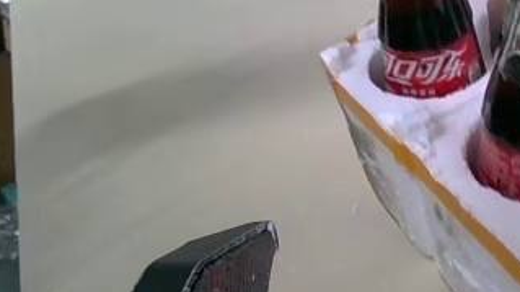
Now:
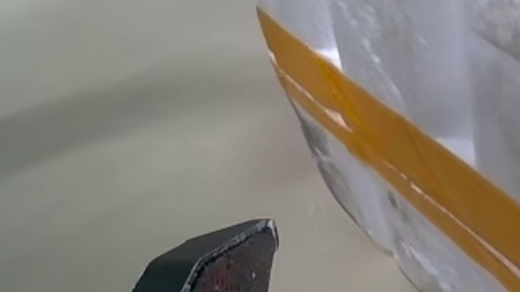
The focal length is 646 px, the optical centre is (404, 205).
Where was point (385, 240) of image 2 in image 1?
[427, 246]
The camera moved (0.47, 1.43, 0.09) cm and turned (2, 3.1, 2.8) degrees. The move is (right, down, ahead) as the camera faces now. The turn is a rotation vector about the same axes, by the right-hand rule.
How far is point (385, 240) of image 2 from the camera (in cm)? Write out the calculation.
In image 1: (427, 246)
Lens distortion: small
Corrected for the turn = (427, 246) rotated by (-2, -3.1, -2.8) degrees = (395, 268)
Parallax in y = 268 - 240 = 28 px
Pixels from centre = 268 - 205 = 63 px
Depth = (focal length * move down - pixels from centre * move ahead) / parallax = (646 * 1.43 - 63 * 0.09) / 28 = (923.78 - 5.67) / 28 = 918.11 / 28 = 32.8 cm
